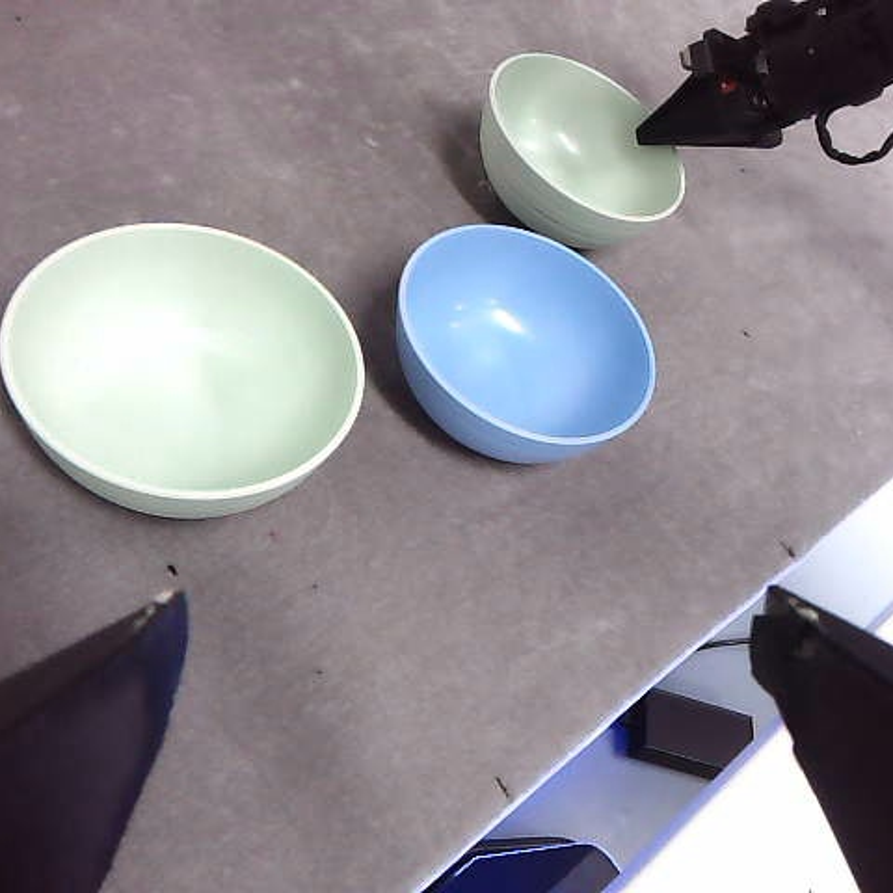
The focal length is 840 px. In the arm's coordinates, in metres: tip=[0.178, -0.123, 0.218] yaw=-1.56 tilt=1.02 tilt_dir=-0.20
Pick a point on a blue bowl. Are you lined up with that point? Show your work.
Blue bowl: at (525, 348)
Spot straight below the gripper: (281, 871)
Gap right in the picture ≈ 0.100 m
Gap up in the picture ≈ 0.271 m
Picture right, in the arm's axes = (cos(yaw), sin(yaw)) = (cos(-1.56), sin(-1.56)) = (0.011, -1.000)
Picture up, in the arm's axes = (-sin(yaw), cos(yaw)) = (1.000, 0.011)
Move = gap right × picture right + gap up × picture up = 0.100 × (0.011, -1.000) + 0.271 × (1.000, 0.011) = (0.272, -0.097) m
Target = tip + move = (0.178, -0.123) + (0.272, -0.097) = (0.450, -0.220) m
Distance to move = √(0.272² + (-0.097)²) = 0.289 m
Lined up (within 0.02 m)? 0.289 ≥ 0.02, so no
